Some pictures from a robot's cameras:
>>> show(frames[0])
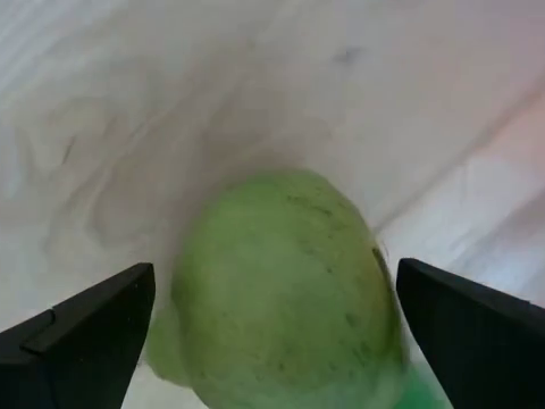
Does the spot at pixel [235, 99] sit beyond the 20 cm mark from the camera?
no
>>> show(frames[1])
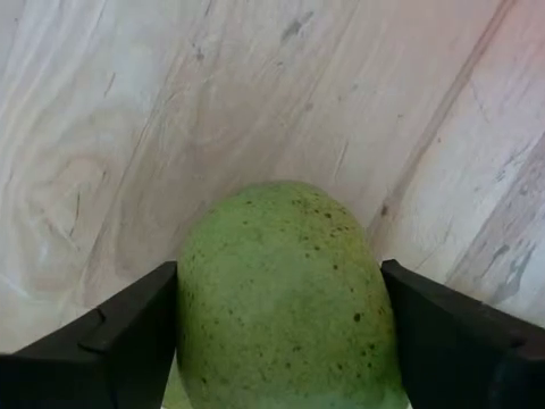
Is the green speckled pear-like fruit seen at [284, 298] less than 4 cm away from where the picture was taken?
no
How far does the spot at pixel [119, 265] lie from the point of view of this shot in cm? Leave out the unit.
12.6
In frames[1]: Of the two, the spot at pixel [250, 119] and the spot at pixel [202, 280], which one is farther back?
spot at pixel [250, 119]
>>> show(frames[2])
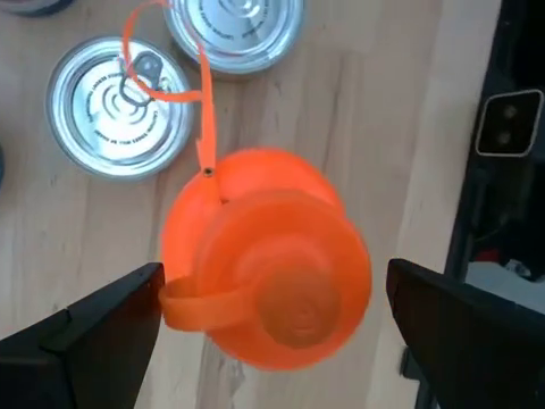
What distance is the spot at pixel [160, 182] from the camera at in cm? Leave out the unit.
25.0
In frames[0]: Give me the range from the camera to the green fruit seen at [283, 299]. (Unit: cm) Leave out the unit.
9.7
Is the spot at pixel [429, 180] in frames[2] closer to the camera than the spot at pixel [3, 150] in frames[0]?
no
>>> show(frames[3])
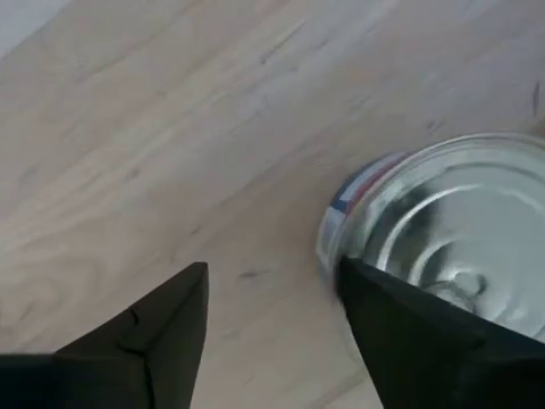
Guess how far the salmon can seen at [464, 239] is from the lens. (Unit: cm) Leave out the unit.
11.5
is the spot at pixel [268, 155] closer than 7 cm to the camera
no
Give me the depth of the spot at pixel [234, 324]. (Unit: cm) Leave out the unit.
15.5
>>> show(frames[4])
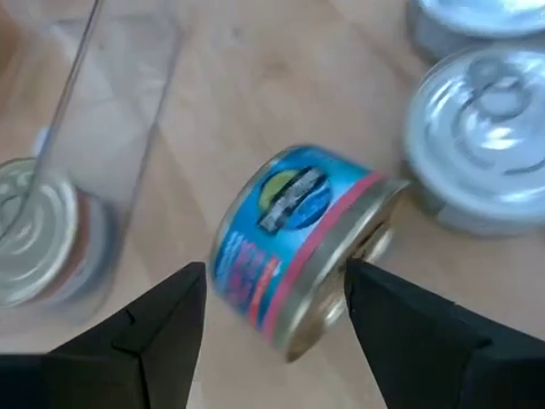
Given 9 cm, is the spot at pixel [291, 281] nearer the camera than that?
no
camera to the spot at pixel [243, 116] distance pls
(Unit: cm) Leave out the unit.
23.1
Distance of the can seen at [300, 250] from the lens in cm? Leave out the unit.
11.8
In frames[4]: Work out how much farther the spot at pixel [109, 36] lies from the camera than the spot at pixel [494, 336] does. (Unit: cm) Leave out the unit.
21.1
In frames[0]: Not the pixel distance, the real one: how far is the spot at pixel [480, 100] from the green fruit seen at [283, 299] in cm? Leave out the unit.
11.3
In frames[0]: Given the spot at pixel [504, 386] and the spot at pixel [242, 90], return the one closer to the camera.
spot at pixel [504, 386]
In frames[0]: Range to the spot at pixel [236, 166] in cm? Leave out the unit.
13.1
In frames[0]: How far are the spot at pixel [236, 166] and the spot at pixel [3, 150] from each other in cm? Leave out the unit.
7.5
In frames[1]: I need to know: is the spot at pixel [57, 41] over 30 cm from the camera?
no
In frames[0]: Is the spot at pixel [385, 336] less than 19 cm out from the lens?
yes
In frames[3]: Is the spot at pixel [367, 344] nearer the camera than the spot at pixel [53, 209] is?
yes
